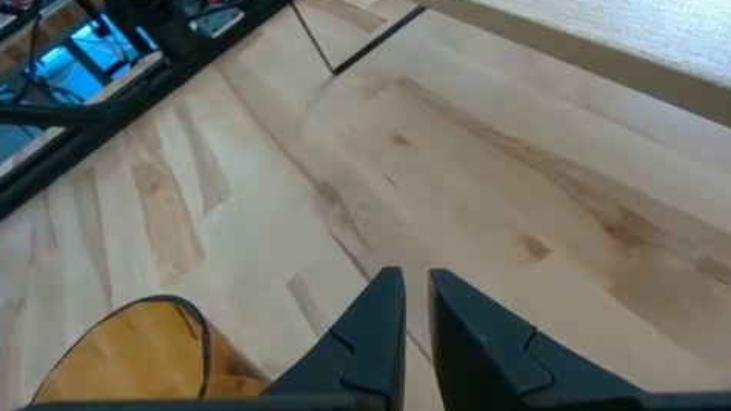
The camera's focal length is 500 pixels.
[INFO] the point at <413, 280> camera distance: 29.4 centimeters
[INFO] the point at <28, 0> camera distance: 149.9 centimeters
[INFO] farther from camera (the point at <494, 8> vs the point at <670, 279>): the point at <670, 279>
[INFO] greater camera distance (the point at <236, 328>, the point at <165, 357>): the point at <236, 328>
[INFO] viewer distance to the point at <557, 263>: 25.9 centimeters
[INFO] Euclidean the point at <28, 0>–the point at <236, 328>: 163.1 centimeters
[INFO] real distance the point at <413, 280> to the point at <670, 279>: 13.2 centimeters
